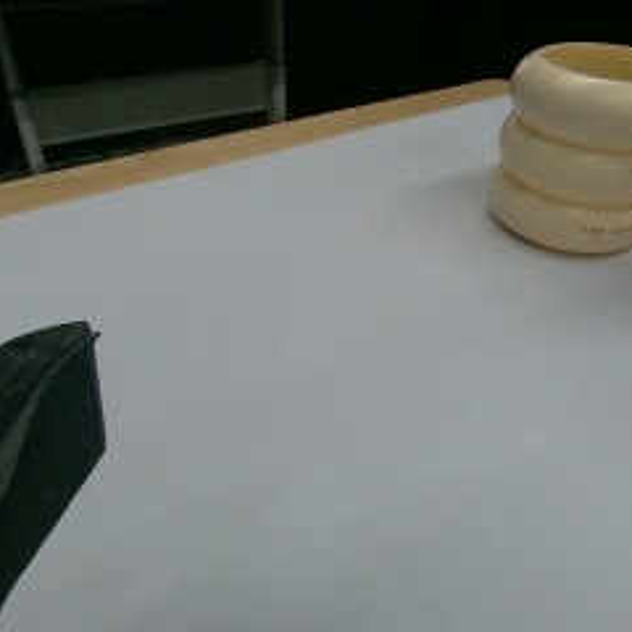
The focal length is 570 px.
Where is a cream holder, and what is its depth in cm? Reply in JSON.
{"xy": [609, 98], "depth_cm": 27.9}
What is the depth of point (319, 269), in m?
0.321
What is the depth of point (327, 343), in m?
0.272
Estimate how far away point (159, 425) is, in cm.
22.9
